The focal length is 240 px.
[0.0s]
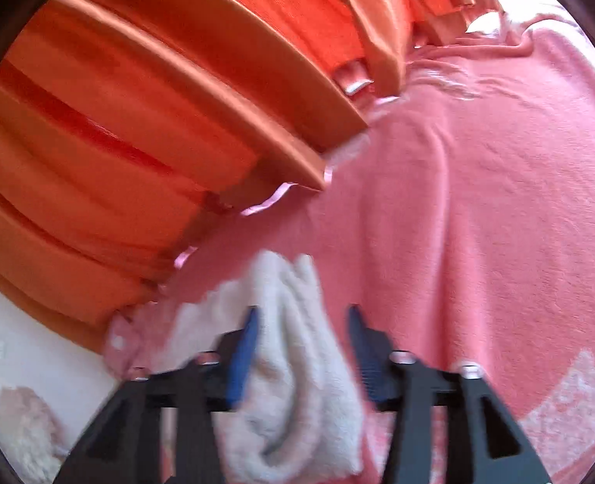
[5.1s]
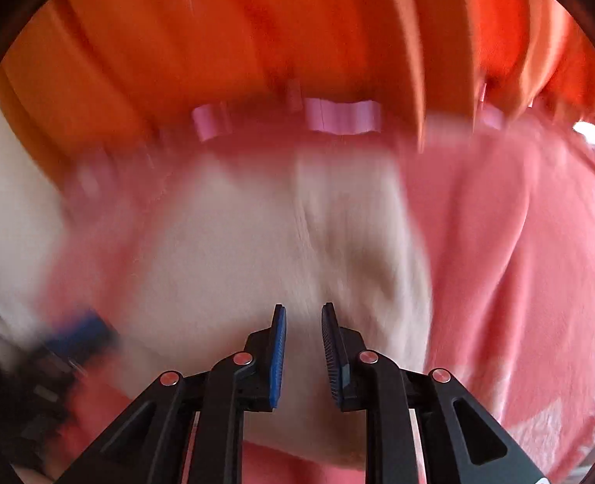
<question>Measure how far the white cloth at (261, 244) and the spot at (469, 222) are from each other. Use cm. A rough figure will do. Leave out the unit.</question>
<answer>22</answer>
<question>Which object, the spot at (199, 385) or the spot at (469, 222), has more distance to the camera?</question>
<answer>spot at (469, 222)</answer>
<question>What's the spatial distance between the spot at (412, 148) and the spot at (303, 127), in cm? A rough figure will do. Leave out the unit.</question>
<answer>17</answer>
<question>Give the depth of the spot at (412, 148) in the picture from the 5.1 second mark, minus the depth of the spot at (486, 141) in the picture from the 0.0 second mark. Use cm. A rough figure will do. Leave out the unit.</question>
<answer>12</answer>
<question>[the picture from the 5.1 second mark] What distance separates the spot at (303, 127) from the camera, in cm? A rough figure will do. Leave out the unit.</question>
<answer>35</answer>
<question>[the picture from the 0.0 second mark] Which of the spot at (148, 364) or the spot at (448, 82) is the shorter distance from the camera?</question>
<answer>spot at (448, 82)</answer>
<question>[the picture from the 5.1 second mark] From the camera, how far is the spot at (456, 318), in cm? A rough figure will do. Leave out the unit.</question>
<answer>17</answer>
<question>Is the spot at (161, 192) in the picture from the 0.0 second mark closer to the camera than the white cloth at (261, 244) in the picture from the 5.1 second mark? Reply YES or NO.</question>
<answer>NO</answer>
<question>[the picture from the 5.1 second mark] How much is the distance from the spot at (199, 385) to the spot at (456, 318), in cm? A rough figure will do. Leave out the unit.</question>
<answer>20</answer>
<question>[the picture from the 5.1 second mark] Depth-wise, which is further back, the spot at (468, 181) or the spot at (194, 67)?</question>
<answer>spot at (194, 67)</answer>
